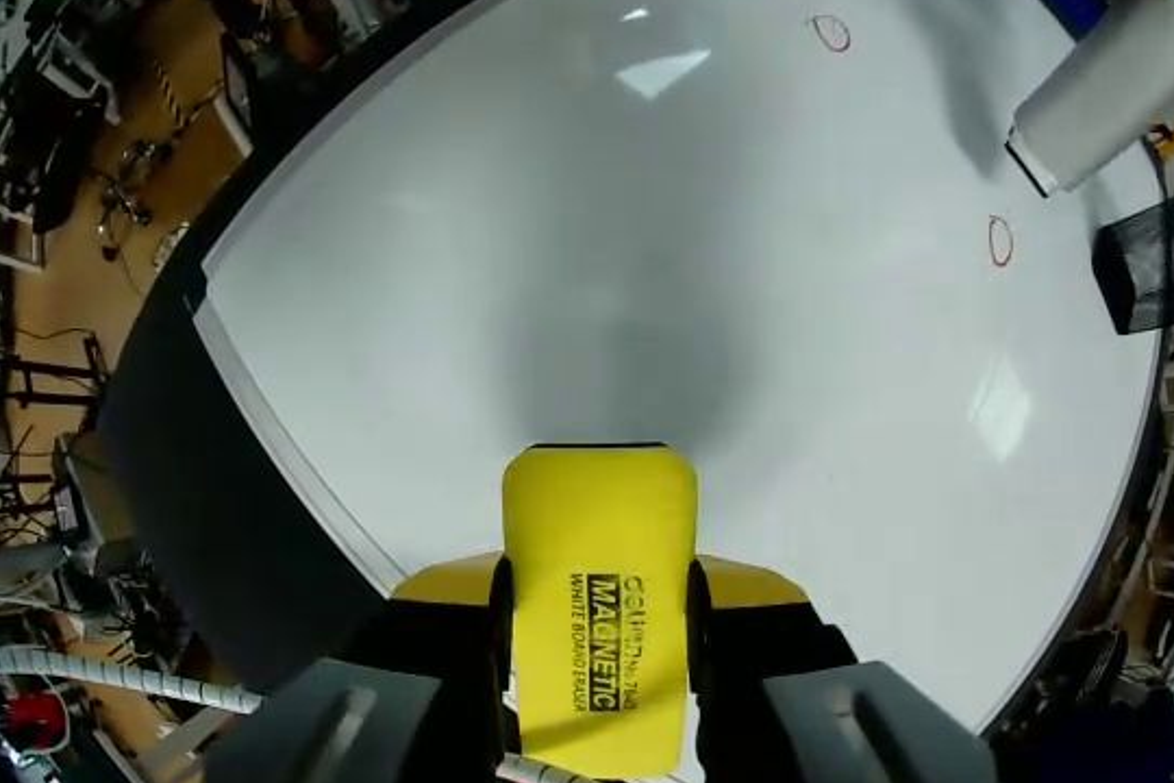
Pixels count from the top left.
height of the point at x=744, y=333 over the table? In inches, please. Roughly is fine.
Its height is 0 inches.
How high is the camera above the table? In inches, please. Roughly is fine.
It's 7 inches up.
